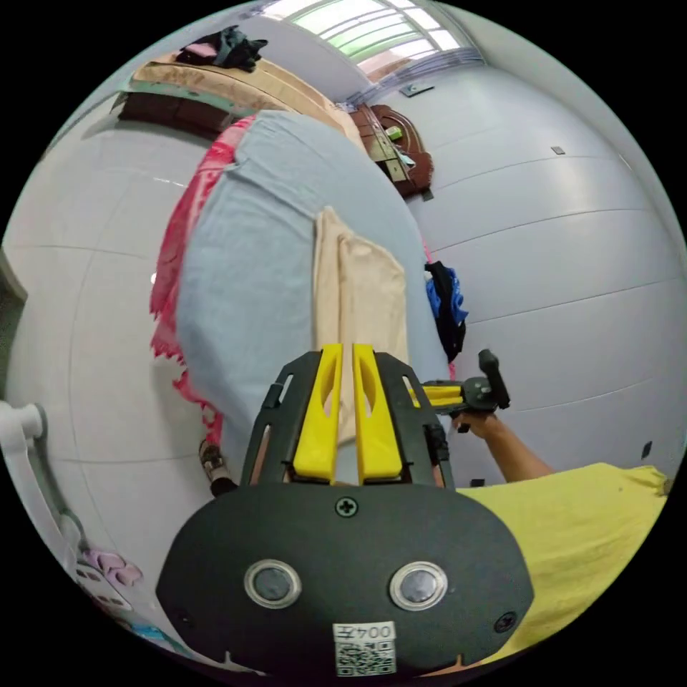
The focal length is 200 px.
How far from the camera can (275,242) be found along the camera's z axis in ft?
1.103

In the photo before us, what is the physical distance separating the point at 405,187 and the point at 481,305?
151.9cm

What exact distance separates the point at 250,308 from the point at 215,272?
7.7 centimetres

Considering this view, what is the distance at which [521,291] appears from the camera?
1286 millimetres

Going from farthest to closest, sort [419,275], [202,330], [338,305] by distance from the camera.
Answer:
1. [419,275]
2. [338,305]
3. [202,330]

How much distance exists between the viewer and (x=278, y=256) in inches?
13.31

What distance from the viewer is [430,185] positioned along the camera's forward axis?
5.658ft

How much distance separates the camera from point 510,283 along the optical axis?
1.342m

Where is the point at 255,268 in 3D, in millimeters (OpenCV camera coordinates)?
(-152, -136, 298)

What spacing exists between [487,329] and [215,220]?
189.2cm

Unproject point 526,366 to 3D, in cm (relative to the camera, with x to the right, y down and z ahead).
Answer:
(146.6, 13.0, 127.0)

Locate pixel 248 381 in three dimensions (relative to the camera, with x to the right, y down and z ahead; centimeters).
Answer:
(-14.0, 4.3, 26.4)

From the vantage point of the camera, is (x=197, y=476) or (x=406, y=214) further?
(x=406, y=214)

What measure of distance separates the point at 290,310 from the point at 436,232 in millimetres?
2080

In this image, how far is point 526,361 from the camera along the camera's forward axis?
50.14 inches

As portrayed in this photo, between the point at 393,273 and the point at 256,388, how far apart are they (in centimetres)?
59.7

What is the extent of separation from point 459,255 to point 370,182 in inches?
48.58

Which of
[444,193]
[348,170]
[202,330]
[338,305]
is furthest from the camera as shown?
[444,193]

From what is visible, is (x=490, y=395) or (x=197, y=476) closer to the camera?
(x=490, y=395)

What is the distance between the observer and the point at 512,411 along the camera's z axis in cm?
132.0

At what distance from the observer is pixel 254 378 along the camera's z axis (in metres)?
0.271

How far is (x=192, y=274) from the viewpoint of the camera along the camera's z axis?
0.216 metres

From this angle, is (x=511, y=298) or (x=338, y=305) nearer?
(x=338, y=305)
